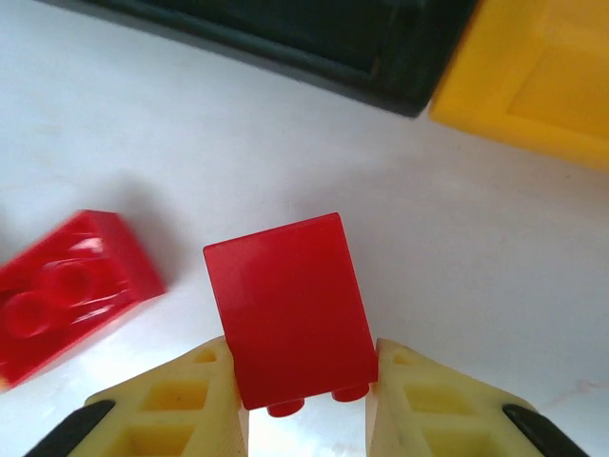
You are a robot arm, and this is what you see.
distance the yellow bin at pixel (x=533, y=76) to the red brick at pixel (x=290, y=295) - 7 cm
point (x=129, y=351) behind the black container at pixel (x=285, y=29) (depth) - 4 cm
farther from viewpoint point (x=69, y=128) vs point (x=443, y=73) - point (x=69, y=128)
the black container at pixel (x=285, y=29) / point (x=591, y=100) distance - 7 cm
nearer of point (x=363, y=93) and point (x=317, y=398) - point (x=363, y=93)
depth of the red brick at pixel (x=290, y=295) - 8 cm
the yellow bin at pixel (x=533, y=76) depth - 8 cm
